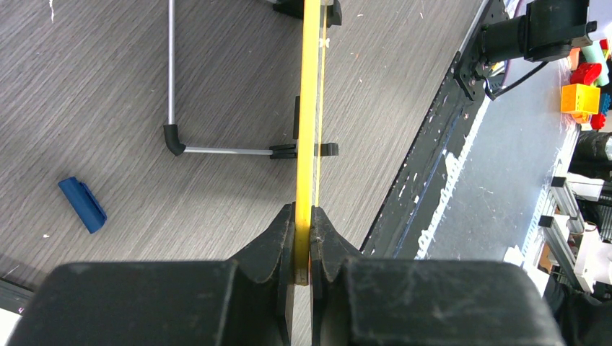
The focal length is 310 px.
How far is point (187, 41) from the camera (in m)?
0.260
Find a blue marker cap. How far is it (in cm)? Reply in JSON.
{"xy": [82, 204], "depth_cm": 21.8}
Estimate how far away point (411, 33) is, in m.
0.427
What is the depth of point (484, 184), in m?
0.575
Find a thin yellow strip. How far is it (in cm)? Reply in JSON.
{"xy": [310, 108], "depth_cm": 11.4}
